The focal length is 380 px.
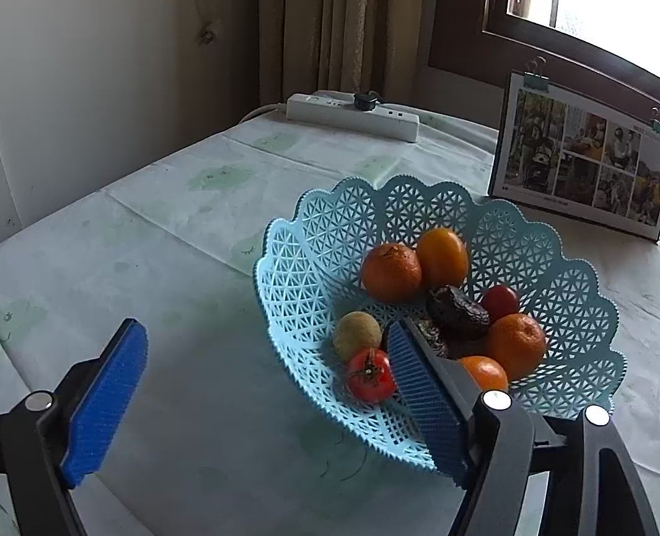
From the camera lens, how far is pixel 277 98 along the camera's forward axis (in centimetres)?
81.4

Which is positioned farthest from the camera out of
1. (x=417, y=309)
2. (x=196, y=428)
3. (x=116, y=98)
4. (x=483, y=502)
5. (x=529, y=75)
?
(x=116, y=98)

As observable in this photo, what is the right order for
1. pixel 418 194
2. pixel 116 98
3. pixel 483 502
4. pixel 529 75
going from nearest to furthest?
1. pixel 483 502
2. pixel 418 194
3. pixel 529 75
4. pixel 116 98

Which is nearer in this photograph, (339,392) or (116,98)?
(339,392)

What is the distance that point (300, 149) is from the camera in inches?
16.50

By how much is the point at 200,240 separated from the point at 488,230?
21.7 centimetres

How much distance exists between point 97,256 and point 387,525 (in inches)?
9.92

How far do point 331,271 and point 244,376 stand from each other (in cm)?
8.6

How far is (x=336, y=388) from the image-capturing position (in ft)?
0.59

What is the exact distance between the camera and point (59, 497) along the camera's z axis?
1.65 inches

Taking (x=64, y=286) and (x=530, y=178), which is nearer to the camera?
(x=64, y=286)

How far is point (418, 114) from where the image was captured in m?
0.56

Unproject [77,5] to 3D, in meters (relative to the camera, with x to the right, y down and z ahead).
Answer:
(-0.380, -0.406, 0.387)

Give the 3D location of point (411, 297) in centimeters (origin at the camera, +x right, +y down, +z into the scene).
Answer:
(5.1, 1.9, 23.4)

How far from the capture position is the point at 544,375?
19.7 centimetres

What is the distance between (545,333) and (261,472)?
0.617ft

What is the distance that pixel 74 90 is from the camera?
1.517 feet

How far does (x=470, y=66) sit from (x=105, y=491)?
93.6 centimetres

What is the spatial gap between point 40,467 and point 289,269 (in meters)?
0.17

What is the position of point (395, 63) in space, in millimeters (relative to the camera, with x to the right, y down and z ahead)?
(154, -426, 720)

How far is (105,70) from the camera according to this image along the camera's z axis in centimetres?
49.6

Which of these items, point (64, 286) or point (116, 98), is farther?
point (116, 98)

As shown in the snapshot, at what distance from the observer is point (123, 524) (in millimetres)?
117
